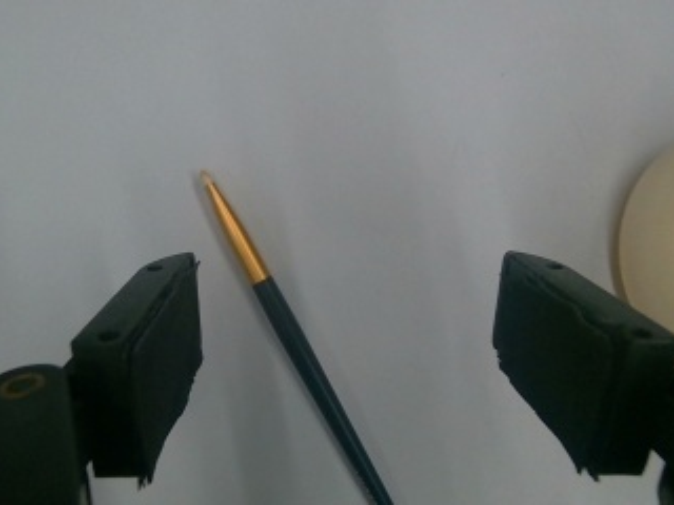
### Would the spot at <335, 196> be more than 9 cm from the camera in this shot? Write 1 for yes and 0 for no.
1

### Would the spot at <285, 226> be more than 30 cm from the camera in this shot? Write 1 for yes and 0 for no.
0

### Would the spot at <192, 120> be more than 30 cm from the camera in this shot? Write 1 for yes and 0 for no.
0

